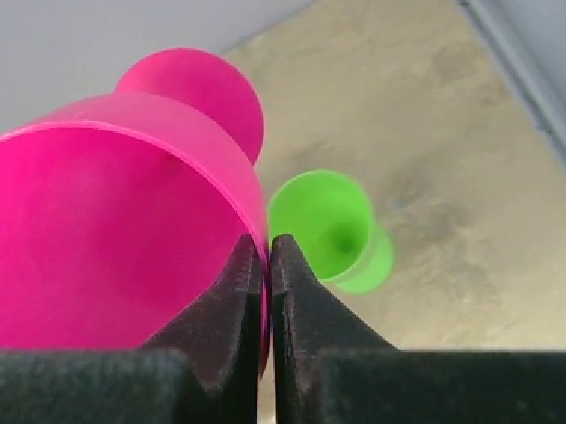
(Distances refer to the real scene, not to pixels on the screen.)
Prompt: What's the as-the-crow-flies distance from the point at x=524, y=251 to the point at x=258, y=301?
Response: 50.7 cm

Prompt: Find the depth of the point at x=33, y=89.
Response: 62.0 cm

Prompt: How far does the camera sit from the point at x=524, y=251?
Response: 55.6 cm

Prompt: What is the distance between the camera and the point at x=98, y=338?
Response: 16.9 cm

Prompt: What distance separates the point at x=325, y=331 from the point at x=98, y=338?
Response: 10.2 cm

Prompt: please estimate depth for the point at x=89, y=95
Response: 66.5 cm

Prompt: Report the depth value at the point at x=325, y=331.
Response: 8.7 cm

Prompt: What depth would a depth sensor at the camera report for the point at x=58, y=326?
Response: 16.5 cm

